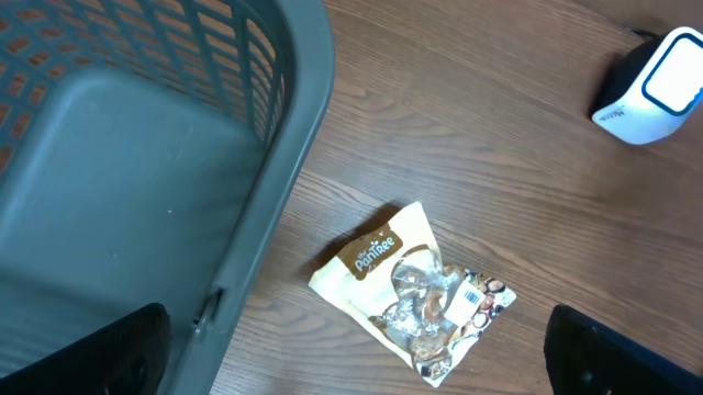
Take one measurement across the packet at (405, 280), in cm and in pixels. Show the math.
True size ≈ 19.4 cm
Opposite edges: (359, 239), (475, 342)
Size in the image = √((475 - 359)² + (342 - 239)²) = 155 px
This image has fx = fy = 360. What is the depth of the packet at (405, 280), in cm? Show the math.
Distance from the camera = focal length · true size / size in the image = 360 · 19.4 / 155 = 45.1 cm
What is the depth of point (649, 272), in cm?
50.5
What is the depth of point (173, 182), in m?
0.397
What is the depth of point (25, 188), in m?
0.371
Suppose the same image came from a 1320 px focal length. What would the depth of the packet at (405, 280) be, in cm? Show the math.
Distance from the camera = focal length · true size / size in the image = 1320 · 19.4 / 155 = 165.2 cm
